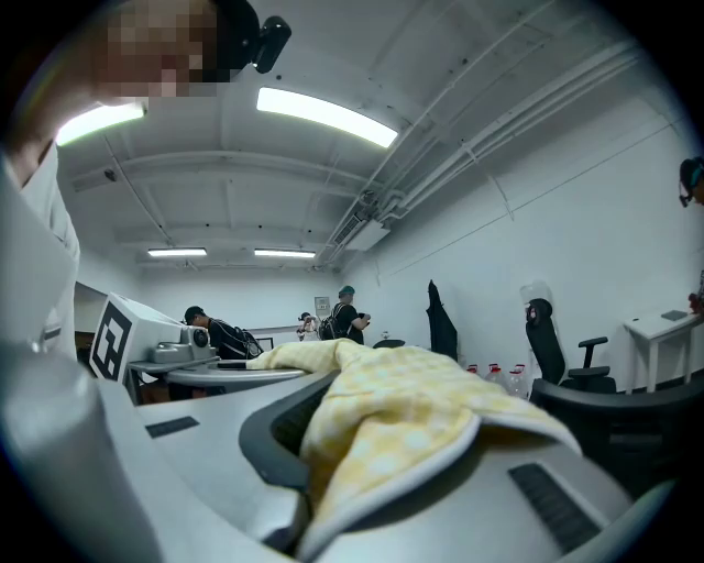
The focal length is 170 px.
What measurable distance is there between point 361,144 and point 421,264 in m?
1.932

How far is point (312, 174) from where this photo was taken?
2135mm

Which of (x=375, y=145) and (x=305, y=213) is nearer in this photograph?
(x=375, y=145)

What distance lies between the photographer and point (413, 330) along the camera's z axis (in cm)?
253.4

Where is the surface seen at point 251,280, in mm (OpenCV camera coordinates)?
(-2467, -122, 3687)

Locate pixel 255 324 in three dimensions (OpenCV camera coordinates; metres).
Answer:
(-2.242, 0.911, 3.484)

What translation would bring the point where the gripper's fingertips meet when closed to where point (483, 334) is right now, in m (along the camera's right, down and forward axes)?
(1.524, 0.512, 1.464)

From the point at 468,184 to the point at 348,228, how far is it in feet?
6.237

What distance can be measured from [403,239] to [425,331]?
62.89 inches

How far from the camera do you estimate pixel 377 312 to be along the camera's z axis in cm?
339.3

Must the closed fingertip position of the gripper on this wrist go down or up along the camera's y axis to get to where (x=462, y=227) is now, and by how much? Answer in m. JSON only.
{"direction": "up", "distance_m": 0.809}

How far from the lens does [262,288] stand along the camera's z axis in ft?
12.404

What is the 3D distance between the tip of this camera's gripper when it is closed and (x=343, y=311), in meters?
1.858

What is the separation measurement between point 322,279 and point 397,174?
11.022 feet

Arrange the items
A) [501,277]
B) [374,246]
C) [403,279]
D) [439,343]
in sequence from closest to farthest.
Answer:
[501,277] < [439,343] < [403,279] < [374,246]

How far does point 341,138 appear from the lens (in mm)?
1678

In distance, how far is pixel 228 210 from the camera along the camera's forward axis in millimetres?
2321

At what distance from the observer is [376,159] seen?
2.056 meters

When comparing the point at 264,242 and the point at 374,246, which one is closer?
the point at 264,242

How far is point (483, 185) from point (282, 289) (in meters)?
4.421

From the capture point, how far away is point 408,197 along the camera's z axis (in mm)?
1905

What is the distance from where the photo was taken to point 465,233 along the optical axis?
1786mm

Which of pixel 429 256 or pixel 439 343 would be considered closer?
pixel 439 343

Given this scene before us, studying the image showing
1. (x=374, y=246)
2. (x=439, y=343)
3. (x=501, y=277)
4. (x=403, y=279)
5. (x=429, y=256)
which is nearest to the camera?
(x=501, y=277)

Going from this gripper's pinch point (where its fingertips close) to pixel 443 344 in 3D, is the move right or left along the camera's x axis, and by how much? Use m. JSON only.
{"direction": "right", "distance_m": 1.078}

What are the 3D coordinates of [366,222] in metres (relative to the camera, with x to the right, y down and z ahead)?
(0.243, -1.034, 2.588)

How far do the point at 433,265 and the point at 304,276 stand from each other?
10.888ft
